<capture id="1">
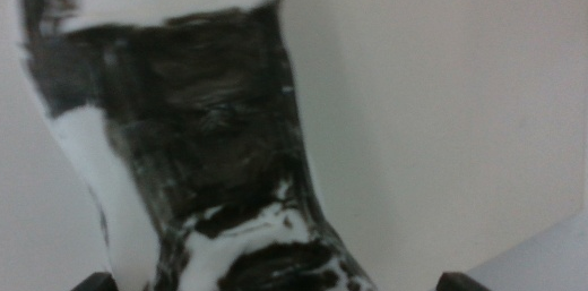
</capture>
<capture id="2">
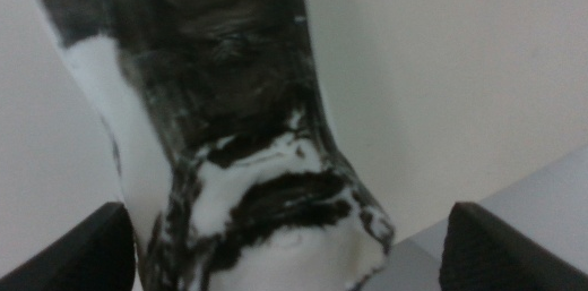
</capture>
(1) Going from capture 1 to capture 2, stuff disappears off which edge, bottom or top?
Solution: Top
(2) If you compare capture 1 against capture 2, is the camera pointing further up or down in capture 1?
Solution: Up
